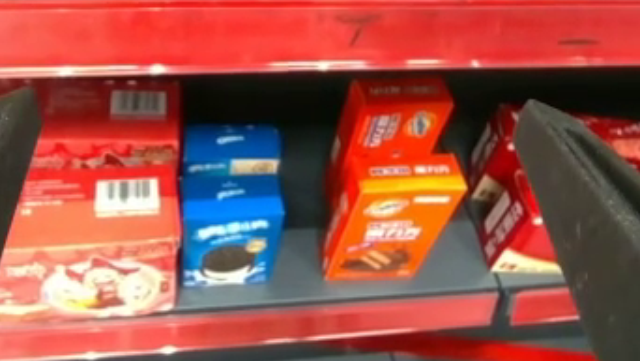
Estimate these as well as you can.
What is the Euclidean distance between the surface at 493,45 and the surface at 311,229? 404 mm
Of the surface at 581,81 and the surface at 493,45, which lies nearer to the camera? the surface at 493,45
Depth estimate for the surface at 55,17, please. 285 mm
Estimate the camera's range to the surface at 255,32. 315 mm
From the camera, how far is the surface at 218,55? 319 mm
